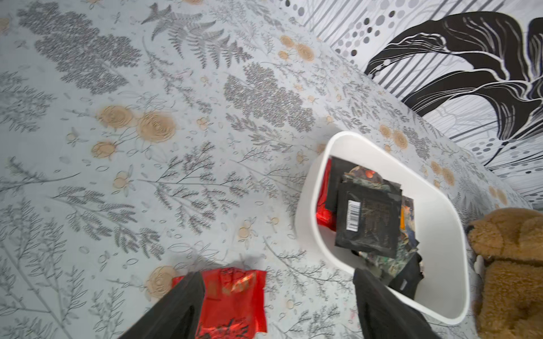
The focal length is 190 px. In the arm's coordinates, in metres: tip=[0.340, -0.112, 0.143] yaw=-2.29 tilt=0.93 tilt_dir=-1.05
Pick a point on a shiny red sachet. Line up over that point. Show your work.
Shiny red sachet: at (232, 302)
Where the gripper would land: (227, 266)
Error right in the image ≈ 0.004 m
Error up in the image ≈ -0.029 m
Image right, in the arm's axes = (cos(yaw), sin(yaw)) = (cos(-2.29), sin(-2.29)) = (-0.659, -0.752)
Image up, in the arm's axes = (-sin(yaw), cos(yaw)) = (0.752, -0.659)
Move = error right × image right + error up × image up = 0.004 × (-0.659, -0.752) + (-0.029) × (0.752, -0.659) = (-0.024, 0.016) m
Target = tip + move = (0.340, -0.112) + (-0.024, 0.016) = (0.316, -0.096) m
Distance to move = √((-0.024)² + 0.016²) = 0.029 m
Lined up before moving (within 0.02 m)? 0.029 ≥ 0.02, so no
